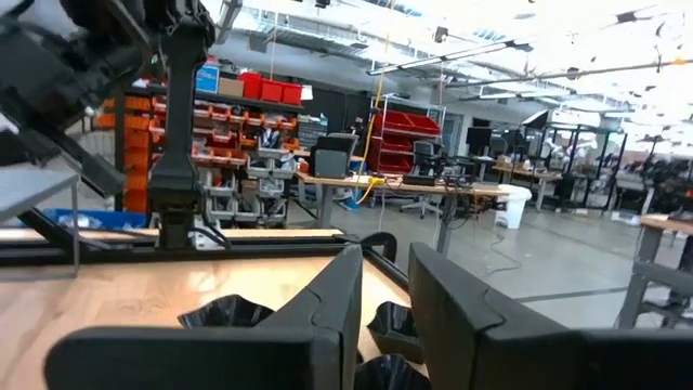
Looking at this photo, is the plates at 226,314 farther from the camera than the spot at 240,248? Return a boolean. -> false
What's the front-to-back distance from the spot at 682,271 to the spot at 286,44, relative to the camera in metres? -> ~2.71 m
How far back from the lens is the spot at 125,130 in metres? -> ~2.10 m
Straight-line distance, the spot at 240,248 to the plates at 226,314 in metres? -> ~0.23 m
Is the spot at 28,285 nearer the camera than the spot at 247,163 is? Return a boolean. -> true
